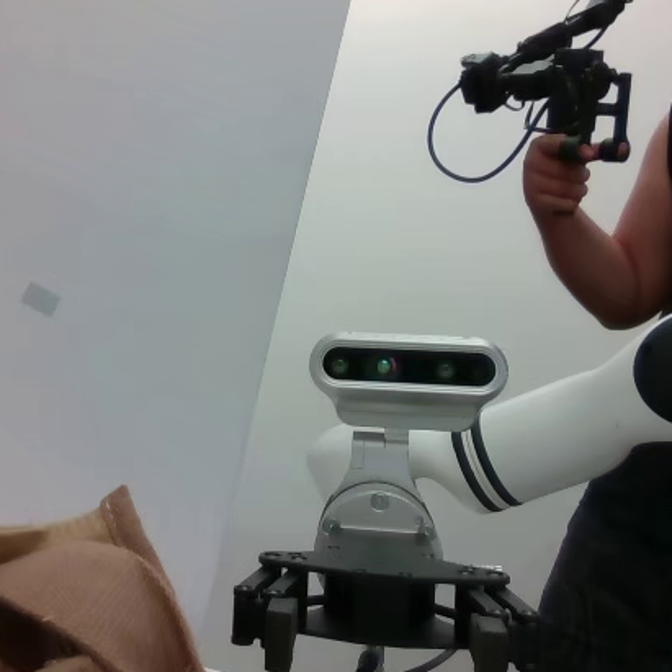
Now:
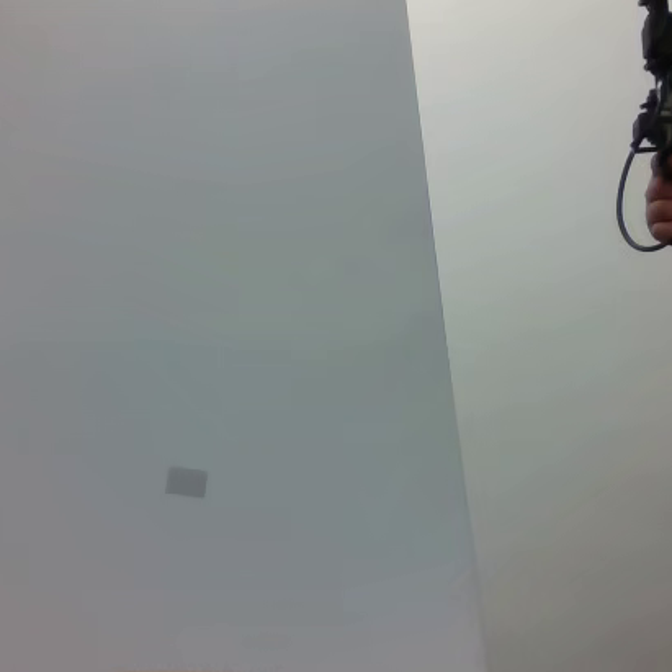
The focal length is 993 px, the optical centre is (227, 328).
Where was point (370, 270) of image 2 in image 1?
[247, 180]
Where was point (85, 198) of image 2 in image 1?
[31, 33]
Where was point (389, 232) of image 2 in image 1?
[274, 155]
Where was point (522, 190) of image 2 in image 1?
[425, 163]
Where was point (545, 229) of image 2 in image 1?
[431, 204]
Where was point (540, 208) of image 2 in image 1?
[434, 184]
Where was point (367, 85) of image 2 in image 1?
[298, 25]
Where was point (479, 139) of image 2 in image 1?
[407, 106]
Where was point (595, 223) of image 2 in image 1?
[474, 213]
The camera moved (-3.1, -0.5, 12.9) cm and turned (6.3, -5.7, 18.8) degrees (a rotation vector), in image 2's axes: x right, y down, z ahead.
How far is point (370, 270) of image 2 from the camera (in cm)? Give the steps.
Match in image 1: (247, 180)
Lens distortion: small
With the camera's turn undone = (247, 180) rotated by (-6.3, 5.7, -18.8) degrees = (313, 273)
Disparity in x = 313 - 370 = -57 px
Pixels from centre = 313 - 227 = 86 px
Depth = (focal length * move right - pixels from centre * move ahead) / disparity = (993 * (-3.1) - 86 * 12.9) / (-57) = (-3078.3 - 1109.4) / (-57) = -4187.7 / (-57) = 73.5 cm
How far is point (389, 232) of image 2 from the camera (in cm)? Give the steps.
Match in image 1: (274, 155)
Lens distortion: small
With the camera's turn undone = (274, 155) rotated by (-6.3, 5.7, -18.8) degrees = (330, 241)
Disparity in x = 330 - 389 = -59 px
Pixels from centre = 330 - 227 = 103 px
Depth = (focal length * move right - pixels from centre * move ahead) / disparity = (993 * (-3.1) - 103 * 12.9) / (-59) = (-3078.3 - 1328.7) / (-59) = -4407 / (-59) = 74.7 cm
